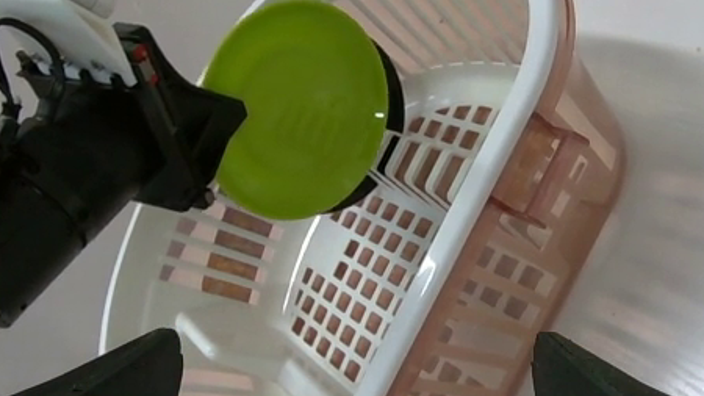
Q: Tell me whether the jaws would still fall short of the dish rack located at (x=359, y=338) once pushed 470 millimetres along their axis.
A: Nope.
